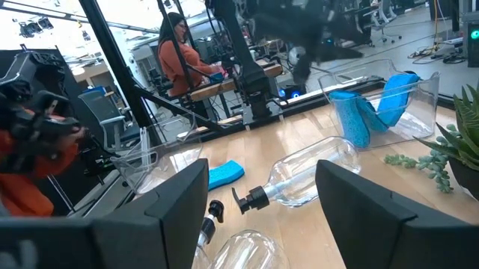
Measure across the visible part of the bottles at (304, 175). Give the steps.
Actual size: about 19.9 cm
Endpoints: (239, 208), (355, 150)
Size in pixels = sqrt((355 - 239)^2 + (208 - 150)^2) = 130 px
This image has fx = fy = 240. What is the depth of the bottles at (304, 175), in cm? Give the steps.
Depth = focal length * actual size / size in pixels = 240 * 19.9 / 130 = 36.7 cm
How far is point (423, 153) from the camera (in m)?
0.382
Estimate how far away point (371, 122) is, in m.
0.447
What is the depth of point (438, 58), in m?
3.453
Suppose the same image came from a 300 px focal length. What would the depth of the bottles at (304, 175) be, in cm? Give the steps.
Depth = focal length * actual size / size in pixels = 300 * 19.9 / 130 = 45.9 cm
